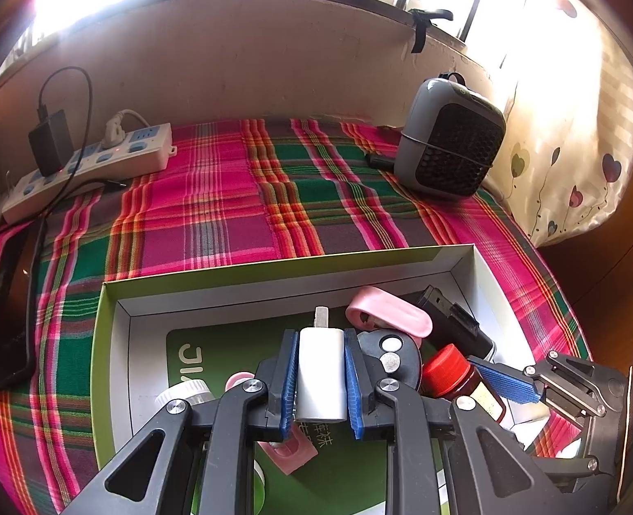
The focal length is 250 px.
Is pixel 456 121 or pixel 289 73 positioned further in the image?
pixel 289 73

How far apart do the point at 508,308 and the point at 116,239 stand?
0.289 metres

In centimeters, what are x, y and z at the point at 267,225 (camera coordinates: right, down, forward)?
(-3.6, -2.4, 18.5)

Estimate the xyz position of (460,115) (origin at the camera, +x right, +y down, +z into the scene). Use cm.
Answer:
(13.6, -13.8, 18.4)

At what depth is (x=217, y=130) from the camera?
0.273m

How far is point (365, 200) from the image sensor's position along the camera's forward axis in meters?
0.227

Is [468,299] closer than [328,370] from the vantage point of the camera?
No

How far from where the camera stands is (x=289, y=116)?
12.87 inches

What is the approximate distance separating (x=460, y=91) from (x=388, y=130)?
0.197m

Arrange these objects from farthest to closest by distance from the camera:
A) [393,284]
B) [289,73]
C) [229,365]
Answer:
1. [289,73]
2. [393,284]
3. [229,365]

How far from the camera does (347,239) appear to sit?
0.192 meters

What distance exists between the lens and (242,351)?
12.2cm

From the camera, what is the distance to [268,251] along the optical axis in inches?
6.70

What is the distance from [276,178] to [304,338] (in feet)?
0.546

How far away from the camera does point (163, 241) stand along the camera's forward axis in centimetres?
15.6

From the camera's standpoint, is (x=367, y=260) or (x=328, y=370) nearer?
(x=328, y=370)

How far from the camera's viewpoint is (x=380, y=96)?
0.333 m

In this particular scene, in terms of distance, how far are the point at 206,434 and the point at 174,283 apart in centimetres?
7.4

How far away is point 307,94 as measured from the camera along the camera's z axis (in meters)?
0.306

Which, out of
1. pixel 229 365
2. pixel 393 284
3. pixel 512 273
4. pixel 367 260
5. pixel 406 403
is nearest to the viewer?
pixel 406 403

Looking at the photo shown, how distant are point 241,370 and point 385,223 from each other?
164mm

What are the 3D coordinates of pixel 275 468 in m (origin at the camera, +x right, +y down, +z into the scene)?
(-0.020, 0.098, 0.086)

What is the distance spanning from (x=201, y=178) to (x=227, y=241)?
0.085 meters
